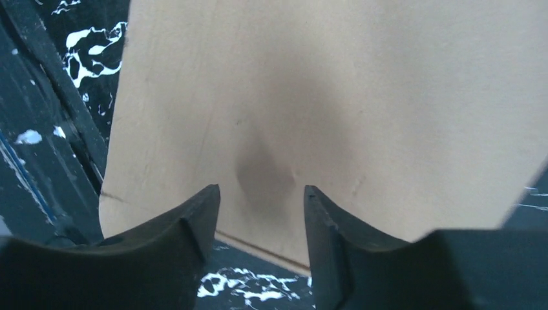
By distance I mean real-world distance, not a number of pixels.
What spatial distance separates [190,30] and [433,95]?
0.137 meters

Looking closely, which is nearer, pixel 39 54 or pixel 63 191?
pixel 39 54

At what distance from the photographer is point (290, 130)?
0.164 m

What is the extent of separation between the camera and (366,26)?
0.471 ft

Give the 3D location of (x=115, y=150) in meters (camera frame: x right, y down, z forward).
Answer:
(-0.102, -0.005, 0.178)

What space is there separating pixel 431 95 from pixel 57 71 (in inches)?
11.49

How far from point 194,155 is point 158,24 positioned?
7.8 cm

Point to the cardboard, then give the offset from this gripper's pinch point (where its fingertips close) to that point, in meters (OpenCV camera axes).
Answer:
(337,90), offset (0.042, -0.055, 0.005)

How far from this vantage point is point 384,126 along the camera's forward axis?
15.7 centimetres

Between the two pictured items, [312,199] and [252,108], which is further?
[252,108]

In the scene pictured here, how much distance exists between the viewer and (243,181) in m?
0.178

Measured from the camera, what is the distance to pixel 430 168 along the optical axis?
0.523 ft

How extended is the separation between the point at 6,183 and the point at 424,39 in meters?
0.382

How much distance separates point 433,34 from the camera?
14.1 cm

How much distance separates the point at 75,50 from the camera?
23.1 cm

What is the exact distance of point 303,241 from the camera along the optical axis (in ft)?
0.604

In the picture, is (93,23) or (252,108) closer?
(252,108)

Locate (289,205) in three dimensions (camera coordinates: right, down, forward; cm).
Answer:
(0.9, 3.0, 17.8)
